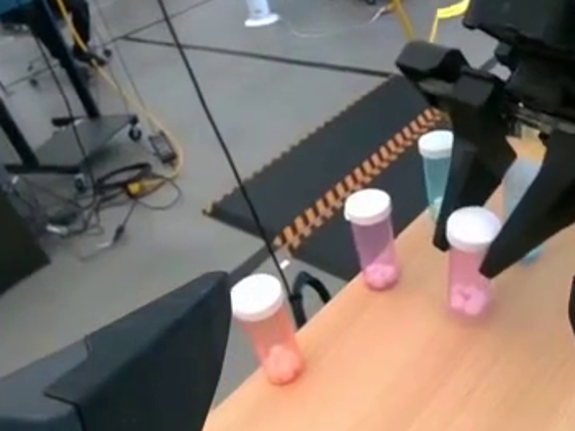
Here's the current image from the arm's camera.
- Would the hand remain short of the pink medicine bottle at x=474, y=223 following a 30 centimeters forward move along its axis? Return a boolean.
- False
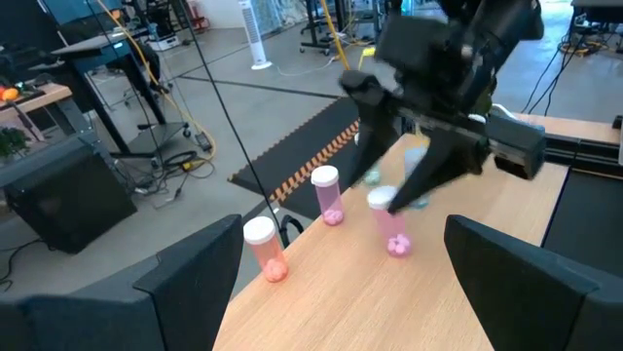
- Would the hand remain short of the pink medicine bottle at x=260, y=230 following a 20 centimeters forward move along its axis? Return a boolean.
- False
